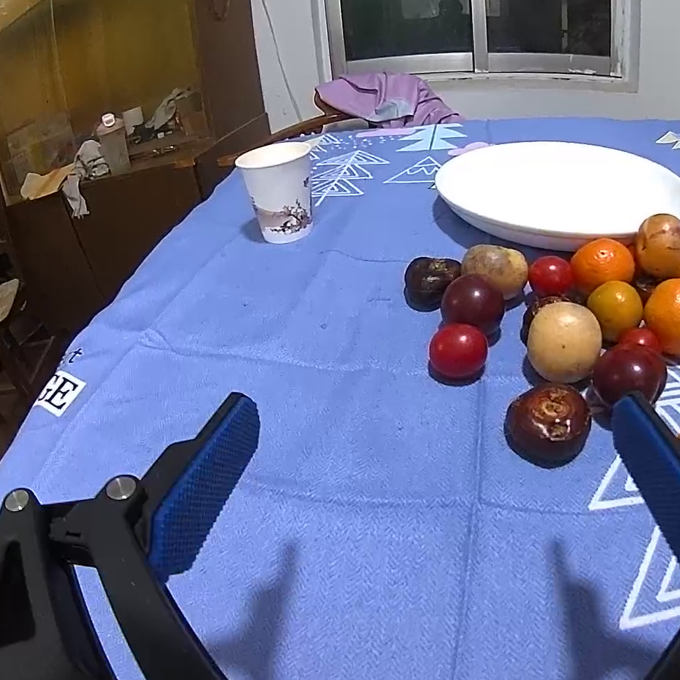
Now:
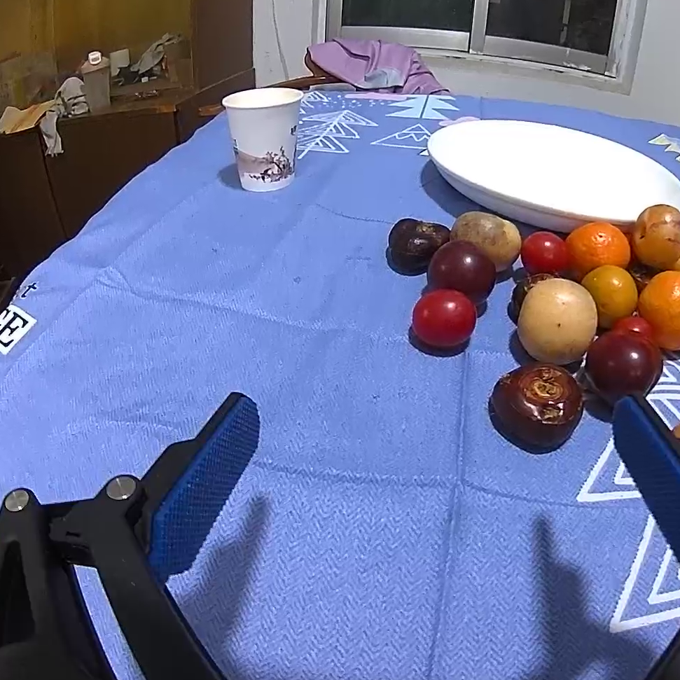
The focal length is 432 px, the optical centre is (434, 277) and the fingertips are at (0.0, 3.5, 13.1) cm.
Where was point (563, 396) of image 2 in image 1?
[570, 413]
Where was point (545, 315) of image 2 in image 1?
[550, 338]
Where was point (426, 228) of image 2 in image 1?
[438, 265]
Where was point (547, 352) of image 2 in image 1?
[555, 372]
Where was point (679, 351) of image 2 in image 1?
out of view
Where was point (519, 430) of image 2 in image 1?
[531, 448]
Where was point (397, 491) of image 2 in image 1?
[421, 512]
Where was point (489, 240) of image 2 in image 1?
[495, 271]
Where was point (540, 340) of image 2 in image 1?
[547, 362]
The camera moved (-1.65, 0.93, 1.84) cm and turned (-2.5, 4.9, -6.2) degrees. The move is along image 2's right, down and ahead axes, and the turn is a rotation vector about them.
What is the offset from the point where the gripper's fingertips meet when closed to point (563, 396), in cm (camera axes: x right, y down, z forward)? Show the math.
Match in image 1: (570, 413)
Lens distortion: large, but it mostly cancels out here
With the camera's turn undone = (570, 413) rotated by (2.5, -4.9, 6.2) degrees = (515, 401)
Disparity in x = 515 − 563 = -48 px
Pixels from centre = 515 − 434 = 81 px
Depth = (focal length × move right − pixels from centre × move ahead) / disparity = (432 × (-1.65) − 81 × 1.84) / (-48) = (-712.8 − 149.04) / (-48) = -861.84 / (-48) = 18.0 cm
Right of the camera ≈ 5.7 cm
Down from the camera ≈ 5.2 cm
Offset = (right, down, depth) − fingertips = (5.7, 5.2, 18.0) − (0.0, 3.5, 13.1) = (5.7, 1.7, 4.9) cm
Is that point where the fingertips would close? no
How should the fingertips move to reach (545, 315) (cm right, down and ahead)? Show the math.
Match in image 1: (550, 338)
Lens distortion: small
With the camera's turn undone = (550, 338) rotated by (2.5, -4.9, 6.2) degrees = (505, 328)
Disparity in x = 505 − 545 = -40 px
Pixels from centre = 505 − 434 = 71 px
Depth = (focal length × move right − pixels from centre × move ahead) / disparity = (432 × (-1.65) − 71 × 1.84) / (-40) = (-712.8 − 130.64) / (-40) = -843.44 / (-40) = 21.1 cm
Right of the camera ≈ 5.6 cm
Down from the camera ≈ 1.9 cm
Offset = (right, down, depth) − fingertips = (5.6, 1.9, 21.1) − (0.0, 3.5, 13.1) = (5.6, -1.6, 8.0) cm
Is that point where the fingertips would close? no
